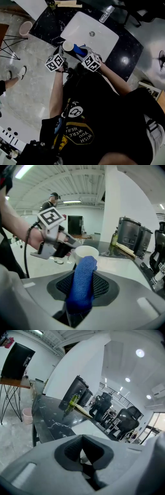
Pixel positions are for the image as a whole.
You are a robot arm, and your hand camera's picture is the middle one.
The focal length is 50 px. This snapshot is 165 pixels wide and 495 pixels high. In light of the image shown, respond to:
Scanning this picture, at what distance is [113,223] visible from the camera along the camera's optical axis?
83.2cm

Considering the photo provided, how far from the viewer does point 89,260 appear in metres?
0.102

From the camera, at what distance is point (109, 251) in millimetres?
334

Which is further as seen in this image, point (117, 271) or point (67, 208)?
point (67, 208)

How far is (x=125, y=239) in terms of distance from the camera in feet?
2.898

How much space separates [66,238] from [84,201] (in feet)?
13.478

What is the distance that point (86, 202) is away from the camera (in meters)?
2.712

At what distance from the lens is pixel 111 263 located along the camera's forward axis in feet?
0.792

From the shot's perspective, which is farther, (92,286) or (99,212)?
(99,212)

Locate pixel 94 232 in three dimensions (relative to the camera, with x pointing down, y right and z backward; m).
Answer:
(-1.363, 1.041, -4.133)

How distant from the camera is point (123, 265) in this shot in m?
0.224

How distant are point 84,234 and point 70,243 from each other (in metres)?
1.326

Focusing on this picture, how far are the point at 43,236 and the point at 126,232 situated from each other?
52.31 inches

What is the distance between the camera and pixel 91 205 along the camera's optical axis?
119.27 inches

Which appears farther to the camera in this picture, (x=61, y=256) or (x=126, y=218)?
(x=126, y=218)

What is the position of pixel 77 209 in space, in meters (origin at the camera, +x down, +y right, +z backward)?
(-3.102, -0.461, -3.420)

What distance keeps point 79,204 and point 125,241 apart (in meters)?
4.100
